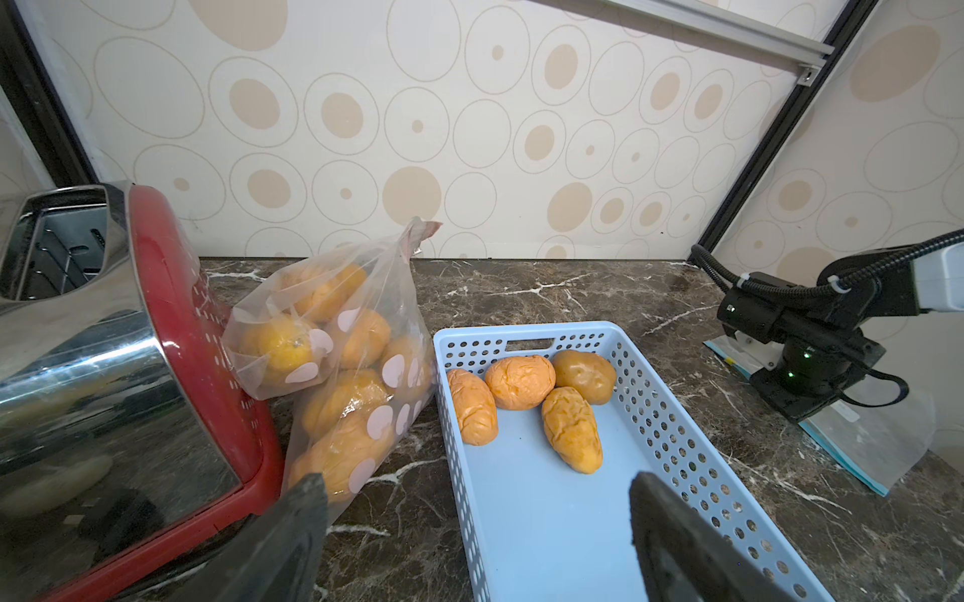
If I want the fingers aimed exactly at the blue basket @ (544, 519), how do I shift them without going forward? right 64 mm / down 239 mm
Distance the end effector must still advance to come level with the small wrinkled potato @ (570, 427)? 200 mm
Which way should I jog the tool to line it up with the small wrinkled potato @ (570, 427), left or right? right
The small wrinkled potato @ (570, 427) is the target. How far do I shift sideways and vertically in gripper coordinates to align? right 98 mm / down 188 mm
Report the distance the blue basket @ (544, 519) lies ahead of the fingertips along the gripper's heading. 140 mm
